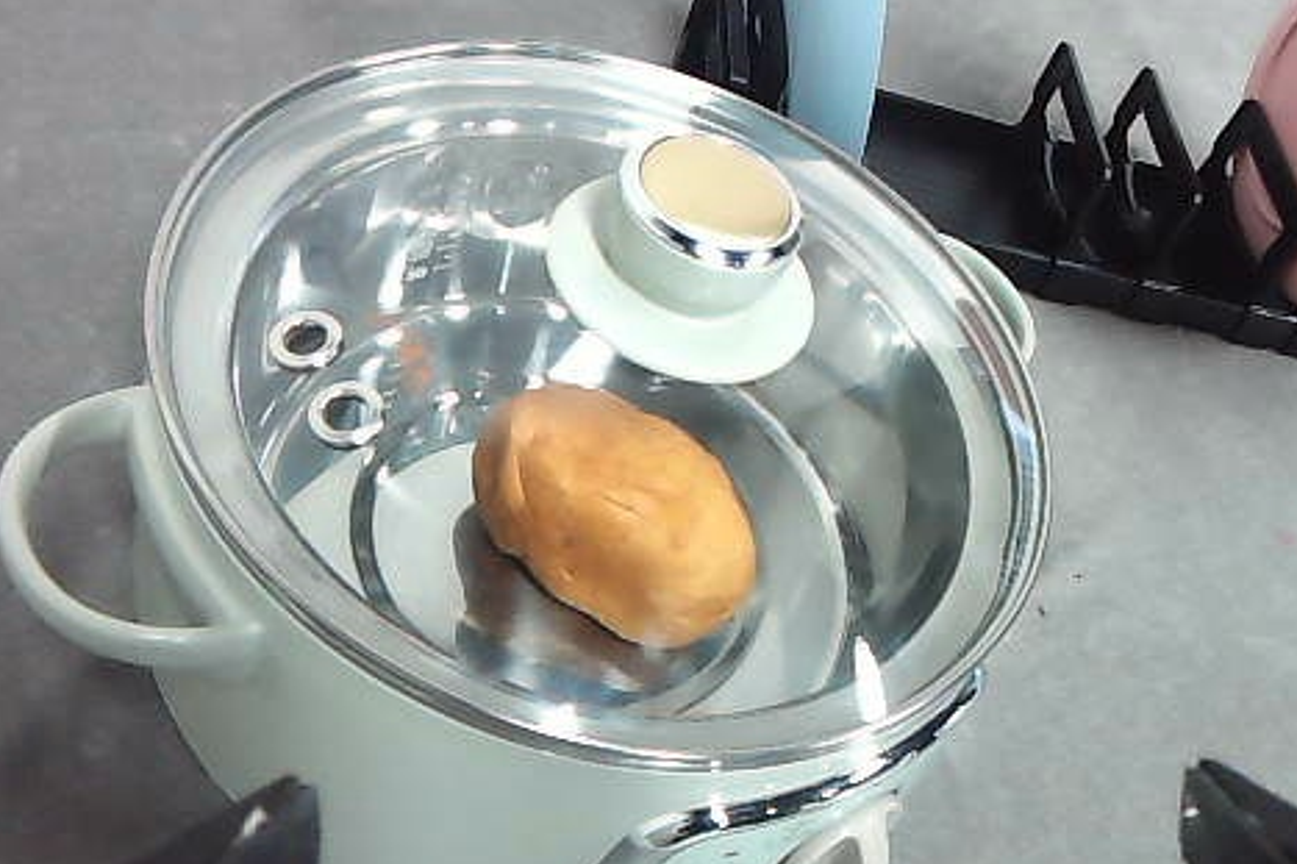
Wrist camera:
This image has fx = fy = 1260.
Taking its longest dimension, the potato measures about 0.091 metres.
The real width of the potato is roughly 0.062 metres.
